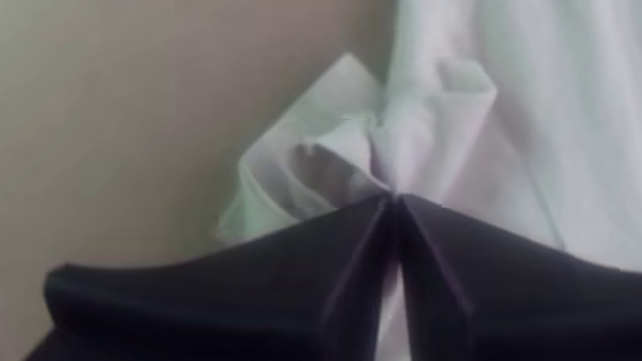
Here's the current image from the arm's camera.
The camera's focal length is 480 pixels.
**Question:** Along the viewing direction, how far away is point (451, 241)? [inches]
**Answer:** It's about 2.7 in away.

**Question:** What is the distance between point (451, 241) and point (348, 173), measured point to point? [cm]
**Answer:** About 5.7 cm, straight-line.

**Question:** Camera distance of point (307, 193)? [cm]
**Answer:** It's roughly 12.9 cm from the lens.

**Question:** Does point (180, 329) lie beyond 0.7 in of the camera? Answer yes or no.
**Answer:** Yes.

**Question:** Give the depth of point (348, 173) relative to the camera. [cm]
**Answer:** It's about 12.4 cm away.

